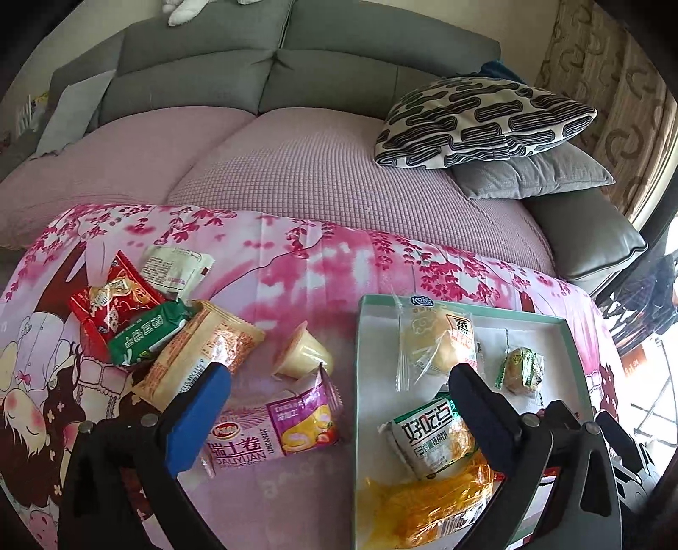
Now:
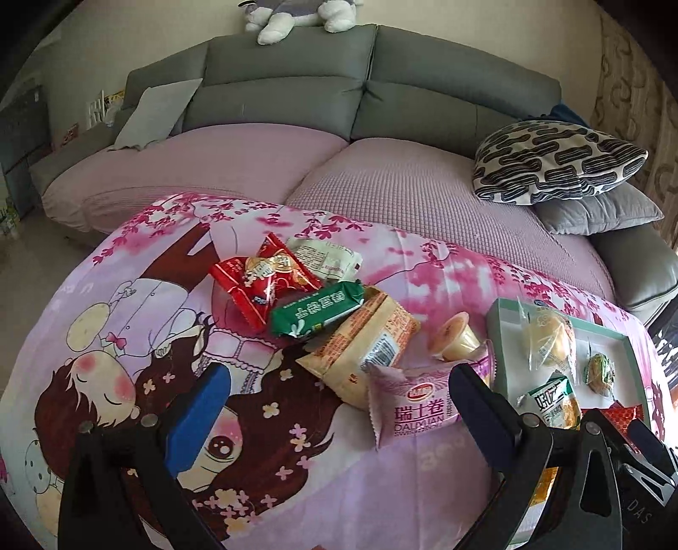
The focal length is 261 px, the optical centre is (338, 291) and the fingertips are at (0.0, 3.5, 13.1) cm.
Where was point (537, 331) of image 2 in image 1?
[411, 341]
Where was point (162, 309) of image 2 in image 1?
[48, 342]
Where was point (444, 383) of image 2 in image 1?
[255, 421]
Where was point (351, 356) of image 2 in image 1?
[167, 386]
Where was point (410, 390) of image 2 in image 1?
[214, 428]
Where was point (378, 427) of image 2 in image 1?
[202, 457]
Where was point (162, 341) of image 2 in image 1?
[52, 373]
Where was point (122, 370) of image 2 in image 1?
[32, 404]
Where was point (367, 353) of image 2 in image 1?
[181, 382]
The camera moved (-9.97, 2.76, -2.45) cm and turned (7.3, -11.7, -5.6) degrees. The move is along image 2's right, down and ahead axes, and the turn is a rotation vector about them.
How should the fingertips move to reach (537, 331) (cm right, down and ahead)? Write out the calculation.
In image 1: (411, 341)
Lens distortion: too large to triangulate
Estimated depth ≈ 18.6 cm
Right of the camera ≈ 18.3 cm
Down from the camera ≈ 3.7 cm
Offset = (right, down, depth) - fingertips = (18.3, 3.7, 18.6) - (0.0, 3.5, 13.1) = (18.3, 0.2, 5.5) cm
Between the fingers? no
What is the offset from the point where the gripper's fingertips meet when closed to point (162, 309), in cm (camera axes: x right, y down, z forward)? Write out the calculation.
In image 1: (48, 342)
Lens distortion: too large to triangulate
Estimated depth ≈ 20.8 cm
Right of the camera ≈ -16.8 cm
Down from the camera ≈ 1.7 cm
Offset = (right, down, depth) - fingertips = (-16.8, 1.7, 20.8) - (0.0, 3.5, 13.1) = (-16.8, -1.8, 7.7) cm
Between the fingers? no
